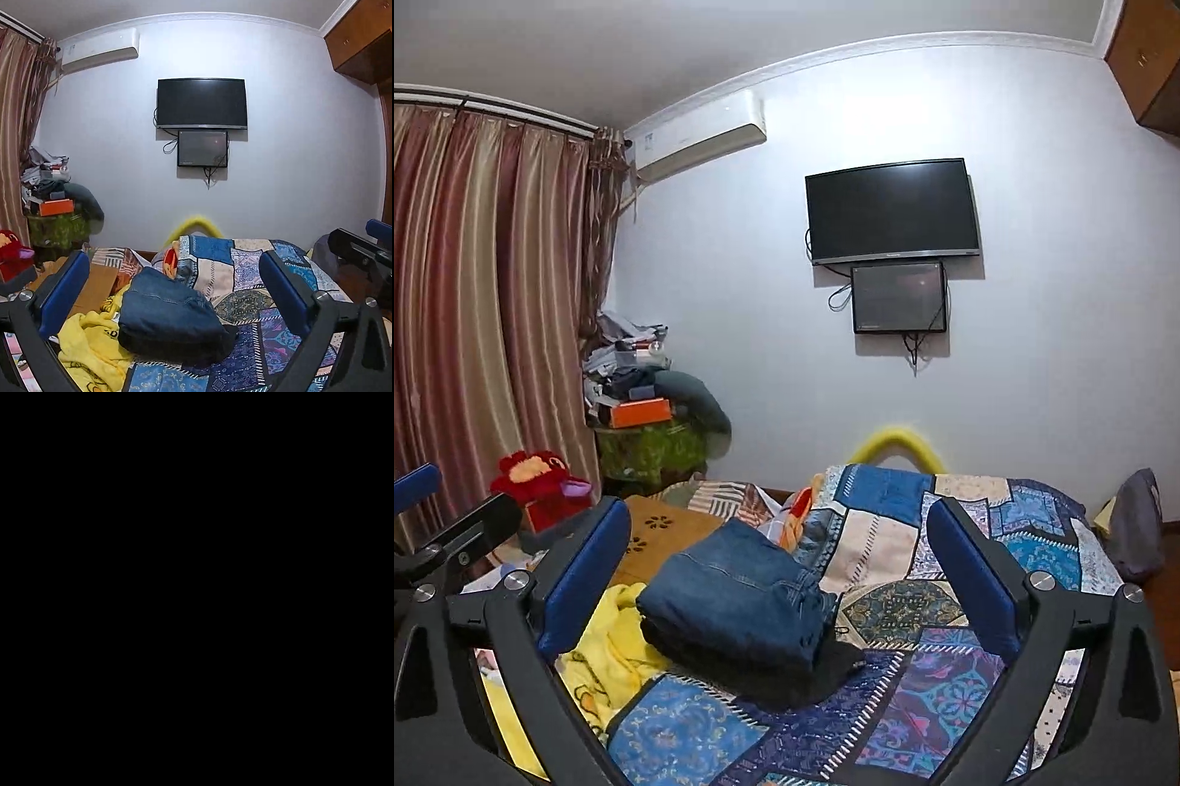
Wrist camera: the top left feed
Identify the one closer to the camera: the yellow cartoon-print blanket @ <89, 339> or point <239, 92>.
=> the yellow cartoon-print blanket @ <89, 339>
i need the depth for point <190, 66>
=> 1.49 meters
Work out how far the blue patchwork bedspread @ <243, 279> is from the camera's viewpoint.
=> 0.77 meters
Which one's further back, the dark television @ <202, 102> or point <265, 248>?
=> the dark television @ <202, 102>
Verify: point <180, 301> has smaller depth from the camera than point <281, 355>.
=> no
Please verify whether the lens is less than 0.9 meters from point <119, 220>.
=> no
